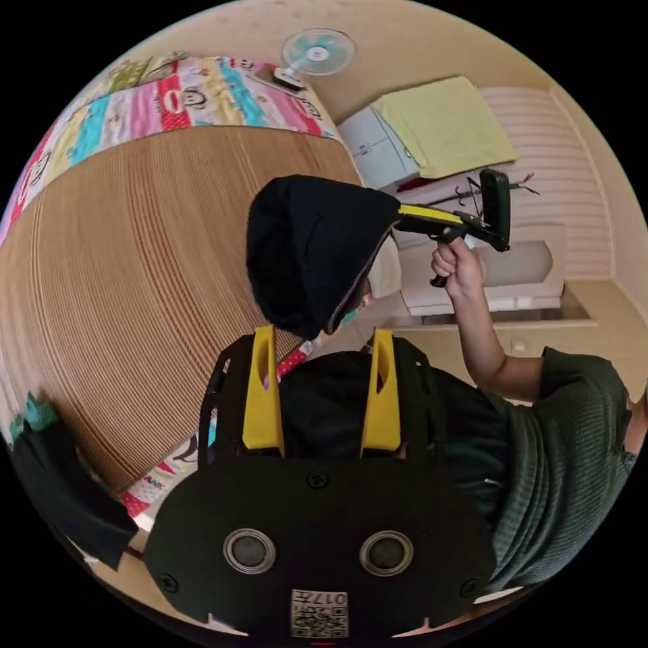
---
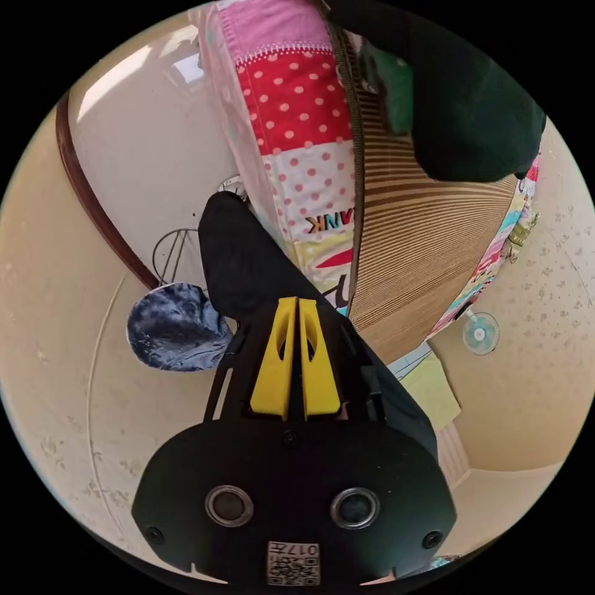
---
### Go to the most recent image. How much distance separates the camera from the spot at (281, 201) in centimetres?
approximately 20.8 cm

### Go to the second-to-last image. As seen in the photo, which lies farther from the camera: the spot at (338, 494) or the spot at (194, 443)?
the spot at (194, 443)

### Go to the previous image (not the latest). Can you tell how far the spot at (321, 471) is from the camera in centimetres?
approximately 4.8 cm

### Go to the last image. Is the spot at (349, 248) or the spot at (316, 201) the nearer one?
the spot at (316, 201)

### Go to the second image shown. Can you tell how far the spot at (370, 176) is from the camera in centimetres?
approximately 18.3 cm

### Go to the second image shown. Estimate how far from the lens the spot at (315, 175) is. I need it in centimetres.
approximately 17.4 cm

